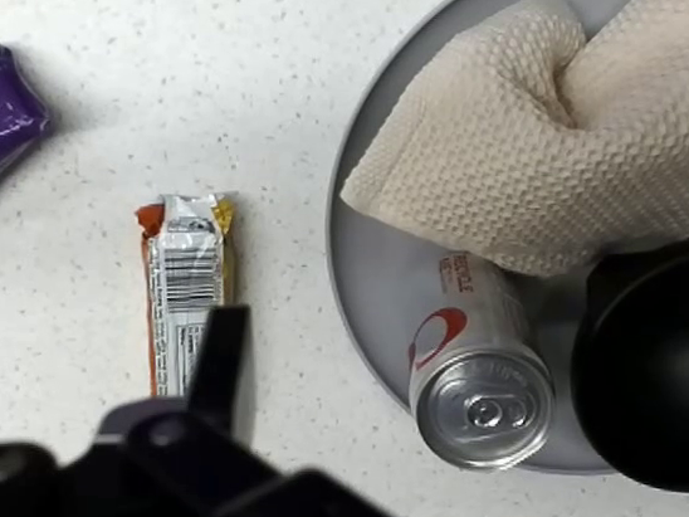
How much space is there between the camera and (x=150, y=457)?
11.1cm

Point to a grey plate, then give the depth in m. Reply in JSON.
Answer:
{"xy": [381, 296], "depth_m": 0.455}

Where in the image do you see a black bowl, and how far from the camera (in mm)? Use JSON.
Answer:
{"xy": [673, 381], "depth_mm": 454}

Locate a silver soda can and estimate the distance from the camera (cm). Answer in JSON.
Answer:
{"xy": [484, 405], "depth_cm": 37.2}

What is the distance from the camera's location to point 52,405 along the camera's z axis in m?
0.48

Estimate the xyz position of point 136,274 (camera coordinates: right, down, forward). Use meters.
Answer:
(-0.103, 0.008, 0.454)

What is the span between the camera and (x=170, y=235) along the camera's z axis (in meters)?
0.43

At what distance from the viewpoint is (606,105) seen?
1.275ft

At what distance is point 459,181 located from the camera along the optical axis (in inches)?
15.25

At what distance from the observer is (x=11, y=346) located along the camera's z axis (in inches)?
18.29

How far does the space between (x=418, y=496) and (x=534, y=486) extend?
63 mm

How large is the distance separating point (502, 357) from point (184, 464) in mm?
273

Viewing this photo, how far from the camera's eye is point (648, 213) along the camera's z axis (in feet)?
1.31

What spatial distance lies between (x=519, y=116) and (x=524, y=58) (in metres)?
0.03

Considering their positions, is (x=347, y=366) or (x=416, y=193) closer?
(x=416, y=193)

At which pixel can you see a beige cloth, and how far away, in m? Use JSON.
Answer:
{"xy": [620, 117], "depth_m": 0.370}

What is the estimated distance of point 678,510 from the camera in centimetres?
50.5

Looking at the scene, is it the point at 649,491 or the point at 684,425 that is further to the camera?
the point at 649,491

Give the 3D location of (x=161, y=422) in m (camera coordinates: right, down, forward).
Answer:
(-0.023, 0.021, 0.116)

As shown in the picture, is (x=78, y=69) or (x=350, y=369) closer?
(x=78, y=69)

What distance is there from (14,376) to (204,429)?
387mm
